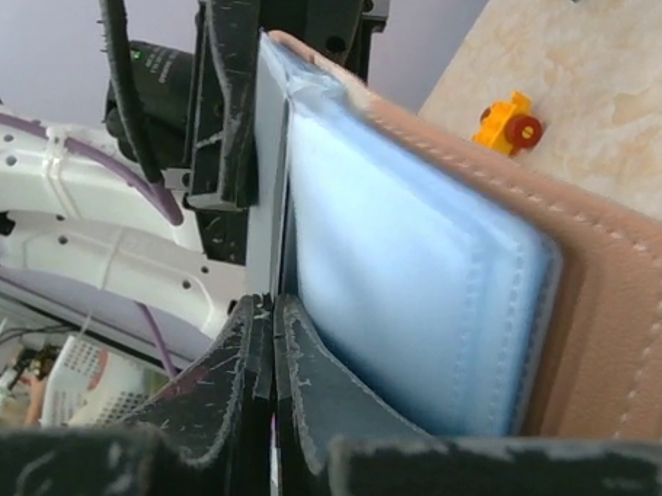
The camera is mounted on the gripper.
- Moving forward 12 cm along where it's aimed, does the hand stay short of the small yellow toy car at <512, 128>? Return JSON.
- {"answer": true}
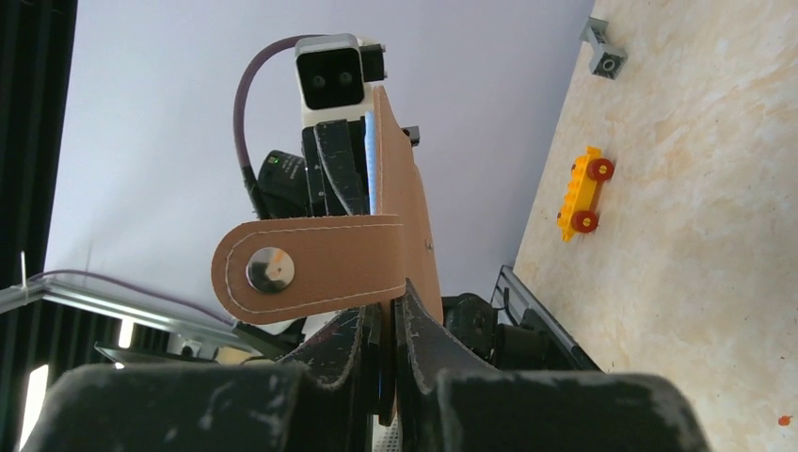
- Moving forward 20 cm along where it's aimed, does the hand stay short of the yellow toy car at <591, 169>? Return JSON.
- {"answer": true}
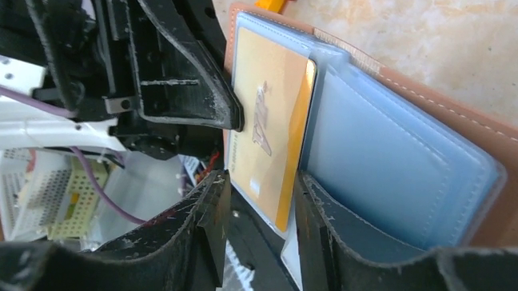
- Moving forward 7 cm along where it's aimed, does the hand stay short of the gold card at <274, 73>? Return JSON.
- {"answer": false}
